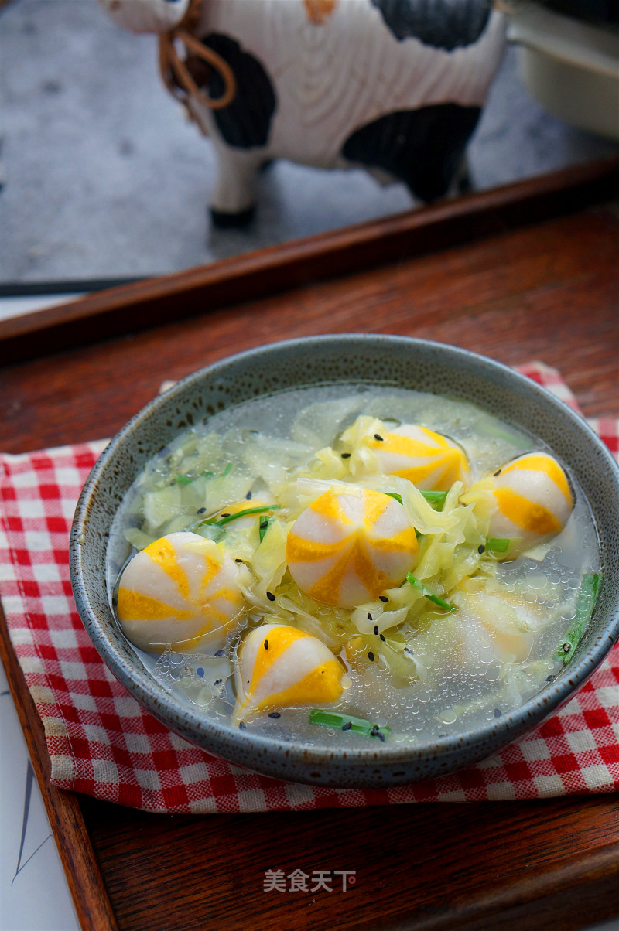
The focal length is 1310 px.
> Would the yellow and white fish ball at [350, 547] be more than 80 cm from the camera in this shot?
no
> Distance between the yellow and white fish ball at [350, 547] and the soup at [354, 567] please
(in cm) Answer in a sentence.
That's roughly 0.7 cm.
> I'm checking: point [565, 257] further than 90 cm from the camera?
no
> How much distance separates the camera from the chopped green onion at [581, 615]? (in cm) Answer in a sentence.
It's about 41.6 cm away.
